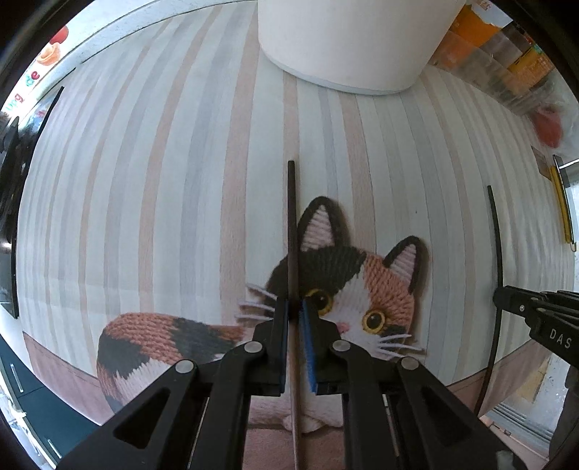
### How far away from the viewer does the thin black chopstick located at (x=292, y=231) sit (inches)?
It's about 5.5 in away.

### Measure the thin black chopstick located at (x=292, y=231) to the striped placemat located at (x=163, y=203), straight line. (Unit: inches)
About 4.3 in, straight-line.

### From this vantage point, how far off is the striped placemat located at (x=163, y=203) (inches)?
6.1 in, roughly.

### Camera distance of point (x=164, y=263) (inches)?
Around 6.0 in.

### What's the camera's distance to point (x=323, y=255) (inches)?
Estimated at 5.5 in.

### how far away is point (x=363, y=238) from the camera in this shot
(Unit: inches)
It's 6.3 in away.

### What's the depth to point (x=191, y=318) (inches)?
Roughly 5.9 in from the viewpoint.

